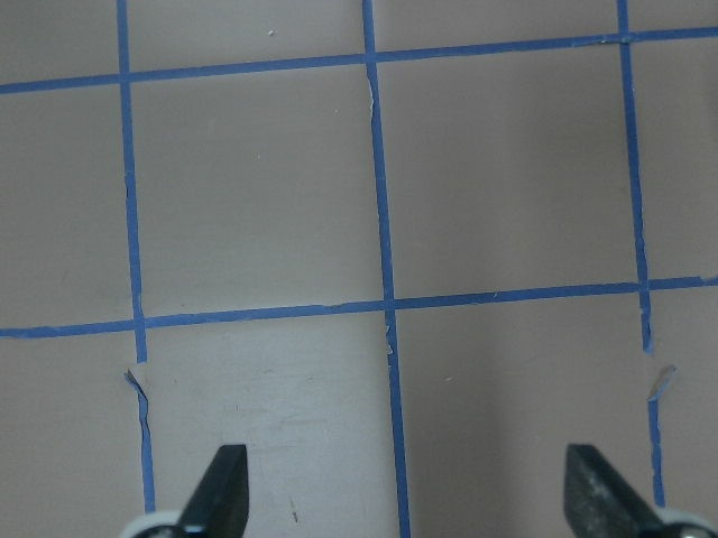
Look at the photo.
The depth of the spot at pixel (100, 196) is 0.507 meters.
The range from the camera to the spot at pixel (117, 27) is 0.510 meters.
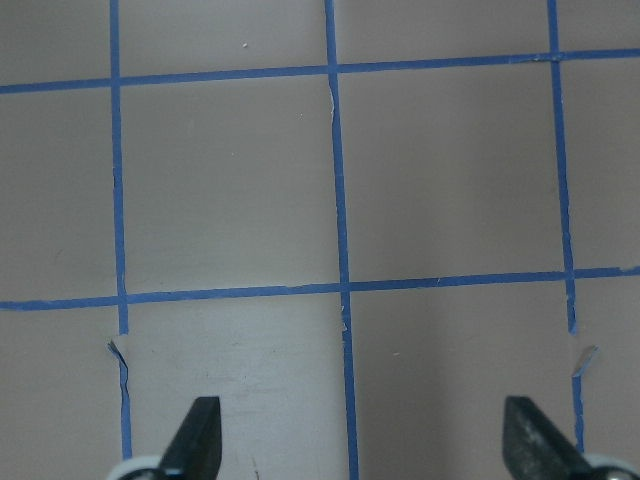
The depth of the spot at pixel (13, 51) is 0.517 meters.
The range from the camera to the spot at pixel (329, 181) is 0.506 meters.
